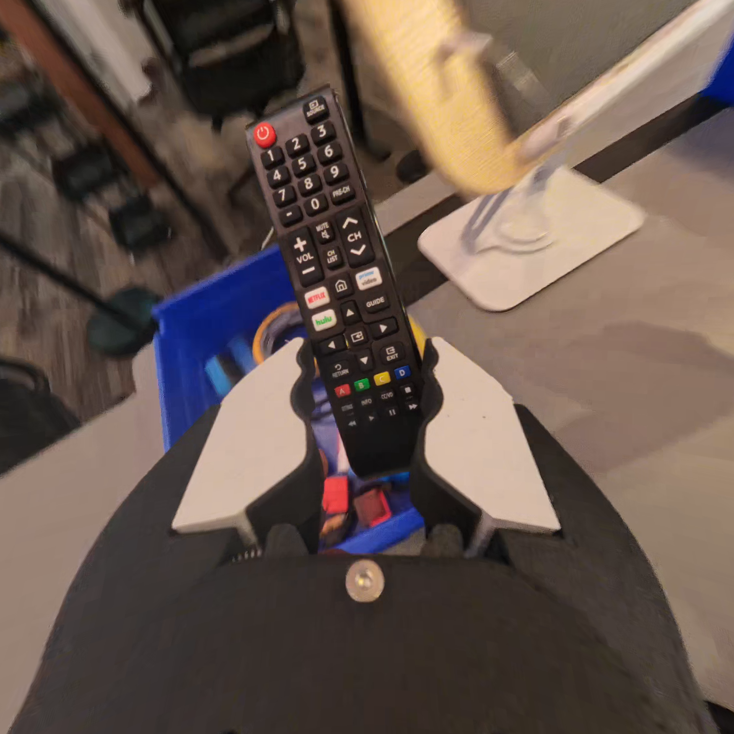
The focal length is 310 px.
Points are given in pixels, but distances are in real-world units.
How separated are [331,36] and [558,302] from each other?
11.373ft

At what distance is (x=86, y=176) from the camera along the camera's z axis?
1.432 metres

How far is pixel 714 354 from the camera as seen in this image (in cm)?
29.0

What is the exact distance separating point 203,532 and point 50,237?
3.015 meters

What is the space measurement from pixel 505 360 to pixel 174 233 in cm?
209.3

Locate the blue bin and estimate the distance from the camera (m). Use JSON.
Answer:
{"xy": [206, 314], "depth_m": 0.347}

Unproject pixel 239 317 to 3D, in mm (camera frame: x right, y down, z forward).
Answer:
(-152, -59, 368)

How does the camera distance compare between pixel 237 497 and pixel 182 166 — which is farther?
pixel 182 166

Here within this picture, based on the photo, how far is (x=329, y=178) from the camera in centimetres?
12.7

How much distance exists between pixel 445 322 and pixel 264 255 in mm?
214

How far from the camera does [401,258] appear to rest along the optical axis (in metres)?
0.417

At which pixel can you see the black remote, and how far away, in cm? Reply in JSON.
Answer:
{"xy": [337, 274], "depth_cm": 13.0}

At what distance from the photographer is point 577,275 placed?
0.354 m

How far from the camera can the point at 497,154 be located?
0.212 metres

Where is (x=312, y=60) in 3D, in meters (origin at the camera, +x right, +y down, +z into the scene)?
(-0.427, -2.404, 2.416)

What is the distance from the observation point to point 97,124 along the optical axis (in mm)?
1712

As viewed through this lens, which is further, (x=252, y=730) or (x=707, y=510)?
(x=707, y=510)

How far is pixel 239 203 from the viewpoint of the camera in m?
1.791

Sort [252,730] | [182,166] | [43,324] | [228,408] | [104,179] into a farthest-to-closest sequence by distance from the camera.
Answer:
[182,166] → [43,324] → [104,179] → [228,408] → [252,730]
